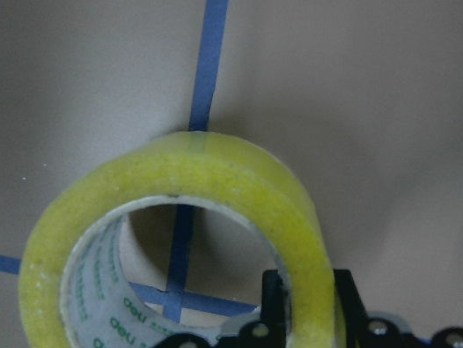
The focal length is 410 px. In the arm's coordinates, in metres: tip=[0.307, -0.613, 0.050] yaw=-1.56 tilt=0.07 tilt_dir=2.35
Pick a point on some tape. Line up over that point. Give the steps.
Tape: pixel (81, 308)
Where the gripper would land: (306, 296)
Gap right in the image ≈ -0.082 m
Gap up in the image ≈ 0.002 m
Image right, in the arm's axes = (cos(yaw), sin(yaw)) = (cos(-1.56), sin(-1.56)) = (0.011, -1.000)
Image up, in the arm's axes = (-sin(yaw), cos(yaw)) = (1.000, 0.011)
Move = gap right × image right + gap up × image up = -0.082 × (0.011, -1.000) + 0.002 × (1.000, 0.011) = (0.001, 0.082) m
Goal = tip + move = (0.307, -0.613) + (0.001, 0.082) = (0.308, -0.531) m
Length of the move = √(0.001² + 0.082²) = 0.082 m
Lined up to begin with (within 0.02 m)? 0.082 ≥ 0.02, so no
